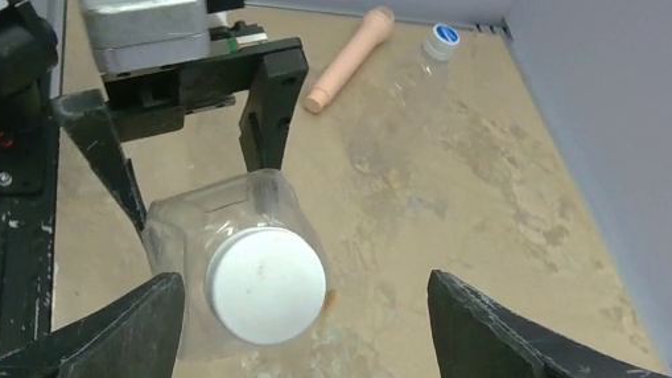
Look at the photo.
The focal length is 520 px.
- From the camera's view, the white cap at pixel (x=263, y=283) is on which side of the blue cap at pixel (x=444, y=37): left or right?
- left
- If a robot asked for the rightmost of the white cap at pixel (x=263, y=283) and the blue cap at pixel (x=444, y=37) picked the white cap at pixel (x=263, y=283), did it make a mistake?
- yes
